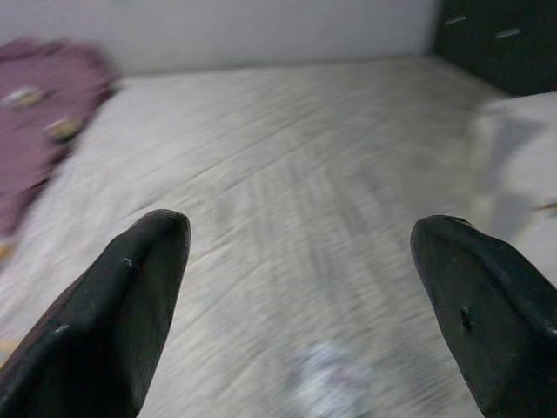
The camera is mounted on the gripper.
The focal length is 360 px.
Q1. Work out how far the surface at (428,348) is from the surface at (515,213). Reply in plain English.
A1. A straight line from the surface at (428,348) to the surface at (515,213) would be 218 millimetres long.

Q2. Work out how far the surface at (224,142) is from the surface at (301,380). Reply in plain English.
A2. A straight line from the surface at (224,142) to the surface at (301,380) would be 624 millimetres long.

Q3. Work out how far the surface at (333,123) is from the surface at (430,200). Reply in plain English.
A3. A straight line from the surface at (333,123) to the surface at (430,200) would be 381 millimetres long.

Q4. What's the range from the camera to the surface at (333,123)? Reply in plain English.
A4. The range from the camera to the surface at (333,123) is 952 millimetres.

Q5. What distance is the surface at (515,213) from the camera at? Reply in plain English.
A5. The surface at (515,213) is at a depth of 475 millimetres.

